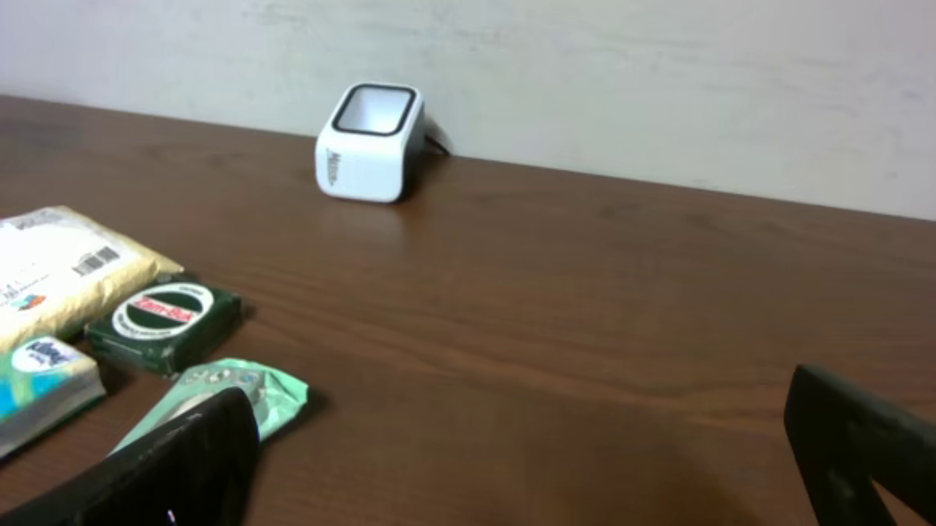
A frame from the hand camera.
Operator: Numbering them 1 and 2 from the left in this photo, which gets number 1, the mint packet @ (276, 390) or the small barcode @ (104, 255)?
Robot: The small barcode
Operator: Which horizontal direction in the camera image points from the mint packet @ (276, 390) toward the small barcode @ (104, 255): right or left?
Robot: Left
